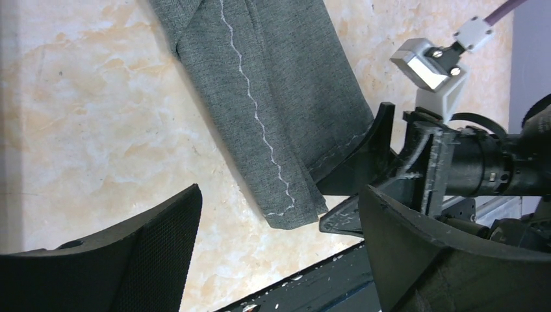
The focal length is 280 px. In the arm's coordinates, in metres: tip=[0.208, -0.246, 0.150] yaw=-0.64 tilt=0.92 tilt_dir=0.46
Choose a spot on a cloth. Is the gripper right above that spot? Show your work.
Cloth: pixel (257, 49)
Where the gripper would land: (206, 165)
Gap right in the image ≈ 0.045 m
Gap up in the image ≈ 0.109 m
Image right, in the arm's axes = (cos(yaw), sin(yaw)) = (cos(-0.64), sin(-0.64)) = (0.802, -0.597)
Image up, in the arm's axes = (-sin(yaw), cos(yaw)) = (0.597, 0.802)
Move = gap right * image right + gap up * image up = 0.045 * (0.802, -0.597) + 0.109 * (0.597, 0.802) = (0.101, 0.061) m
Goal = tip + move = (0.208, -0.246) + (0.101, 0.061) = (0.309, -0.185) m
Distance to move = sqrt(0.101^2 + 0.061^2) = 0.118 m
Lined up (within 0.02 m)? 0.118 >= 0.02, so no
